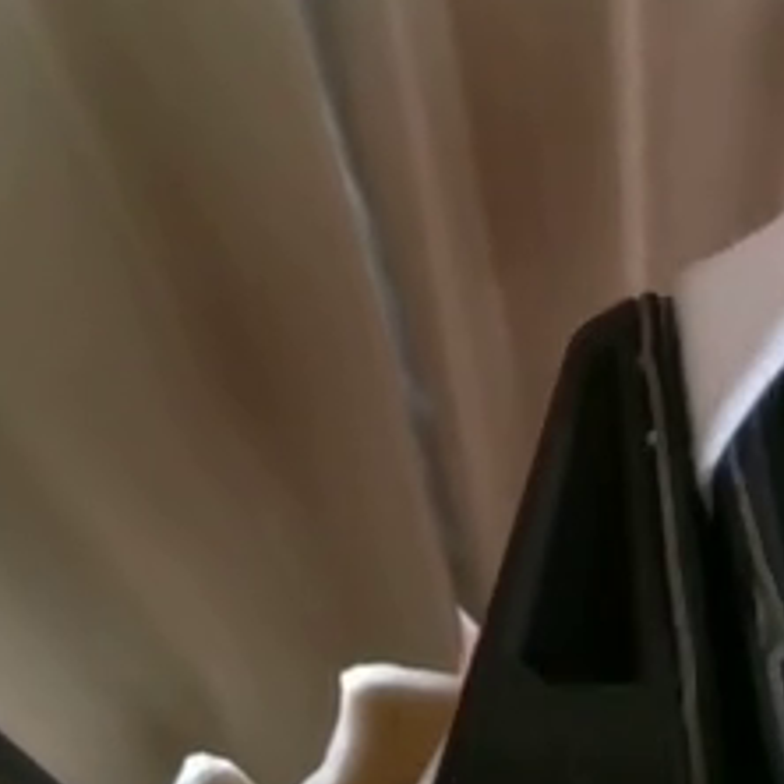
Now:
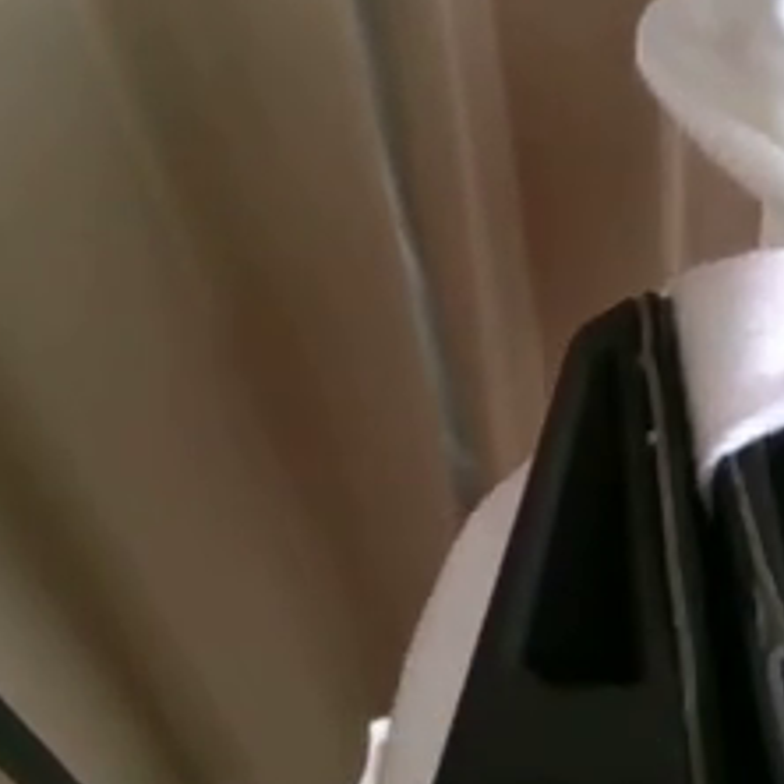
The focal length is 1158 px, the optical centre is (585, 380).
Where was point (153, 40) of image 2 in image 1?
[79, 0]
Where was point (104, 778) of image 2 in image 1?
[66, 752]
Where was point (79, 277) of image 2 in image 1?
[12, 249]
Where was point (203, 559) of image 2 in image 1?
[157, 532]
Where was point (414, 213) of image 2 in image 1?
[362, 177]
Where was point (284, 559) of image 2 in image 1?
[242, 530]
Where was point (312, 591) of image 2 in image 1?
[272, 560]
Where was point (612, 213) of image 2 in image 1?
[569, 173]
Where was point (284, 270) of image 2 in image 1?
[228, 237]
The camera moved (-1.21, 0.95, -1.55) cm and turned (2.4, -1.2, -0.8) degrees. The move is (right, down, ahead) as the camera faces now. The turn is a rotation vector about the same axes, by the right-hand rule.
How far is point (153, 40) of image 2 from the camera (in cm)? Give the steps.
In image 1: (79, 0)
Lens distortion: small
With the camera's turn undone = (79, 0) rotated by (-2.4, 1.2, 0.8) degrees = (119, 49)
Disparity in x = 119 − 153 = -34 px
Pixels from centre = 119 − 585 = -466 px
Depth = (focal length × move right − pixels from centre × move ahead) ÷ disparity = (1158 × (-1.21) − (-466) × (-1.55)) ÷ (-34) = (-1401.18 − 722.3) ÷ (-34) = -2123.48 ÷ (-34) = 62.5 cm
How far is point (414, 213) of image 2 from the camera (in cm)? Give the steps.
In image 1: (362, 177)
Lens distortion: small
With the camera's turn undone = (362, 177) rotated by (-2.4, 1.2, 0.8) degrees = (391, 224)
Disparity in x = 391 − 414 = -23 px
Pixels from centre = 391 − 585 = -194 px
Depth = (focal length × move right − pixels from centre × move ahead) ÷ disparity = (1158 × (-1.21) − (-194) × (-1.55)) ÷ (-23) = (-1401.18 − 300.7) ÷ (-23) = -1701.88 ÷ (-23) = 74.0 cm
